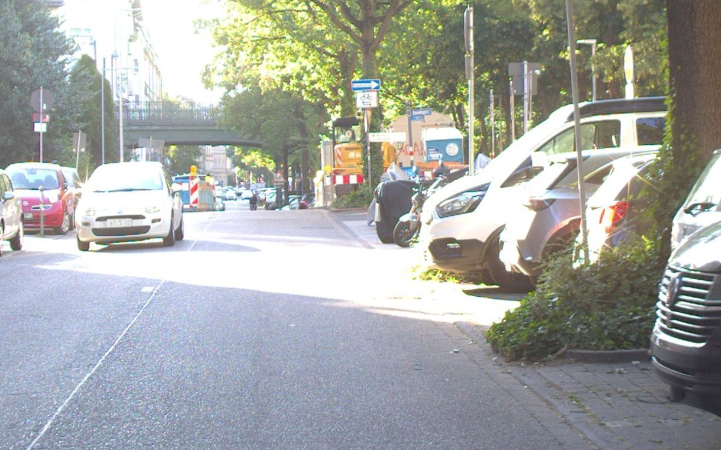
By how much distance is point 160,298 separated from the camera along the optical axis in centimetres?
2200

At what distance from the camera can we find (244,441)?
11036 mm

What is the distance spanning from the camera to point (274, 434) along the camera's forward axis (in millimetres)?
11321

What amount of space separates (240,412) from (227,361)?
3.20 m

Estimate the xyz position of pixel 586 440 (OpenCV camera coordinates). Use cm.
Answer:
(125, 118, 1127)

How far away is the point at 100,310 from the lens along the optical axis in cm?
2054

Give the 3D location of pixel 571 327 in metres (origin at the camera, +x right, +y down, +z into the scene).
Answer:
(1.52, 0.74, 14.68)

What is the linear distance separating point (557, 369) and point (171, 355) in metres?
3.18

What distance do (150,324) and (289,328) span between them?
138 cm

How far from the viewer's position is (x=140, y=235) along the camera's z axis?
114 feet

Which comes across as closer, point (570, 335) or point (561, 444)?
point (561, 444)

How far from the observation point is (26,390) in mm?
13636

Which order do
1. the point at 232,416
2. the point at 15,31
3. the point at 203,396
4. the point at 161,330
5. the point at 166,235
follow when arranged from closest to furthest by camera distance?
the point at 232,416 < the point at 203,396 < the point at 161,330 < the point at 166,235 < the point at 15,31

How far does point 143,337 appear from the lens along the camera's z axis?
17424 millimetres

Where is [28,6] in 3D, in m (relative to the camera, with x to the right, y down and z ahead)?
(-12.04, -7.87, 73.08)

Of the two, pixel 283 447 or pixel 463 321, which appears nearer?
pixel 283 447

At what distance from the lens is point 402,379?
1397 centimetres

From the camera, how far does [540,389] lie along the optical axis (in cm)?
1350

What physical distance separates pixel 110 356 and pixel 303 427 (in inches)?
170

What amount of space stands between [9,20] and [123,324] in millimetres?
55353

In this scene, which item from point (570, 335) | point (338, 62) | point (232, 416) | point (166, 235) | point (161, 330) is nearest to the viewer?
point (232, 416)

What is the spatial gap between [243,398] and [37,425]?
5.66ft
